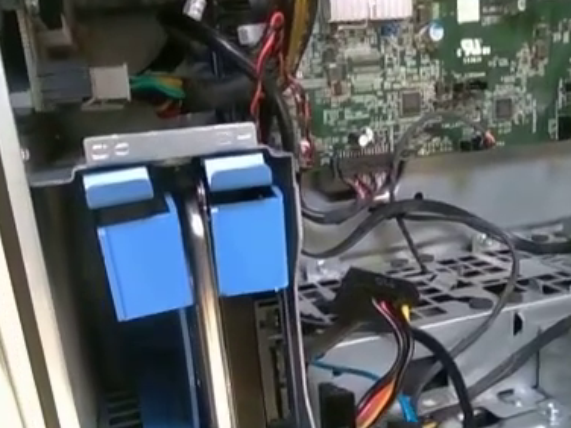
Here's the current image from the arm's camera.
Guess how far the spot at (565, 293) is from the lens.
Looks like 0.279 metres.
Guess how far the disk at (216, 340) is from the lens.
Looks like 0.177 metres.
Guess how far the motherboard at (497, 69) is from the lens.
Looks like 0.337 metres.
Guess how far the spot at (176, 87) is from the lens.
Looks like 0.231 metres.
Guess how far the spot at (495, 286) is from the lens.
Looks like 0.297 metres.
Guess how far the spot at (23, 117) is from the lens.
Looks like 0.152 metres.
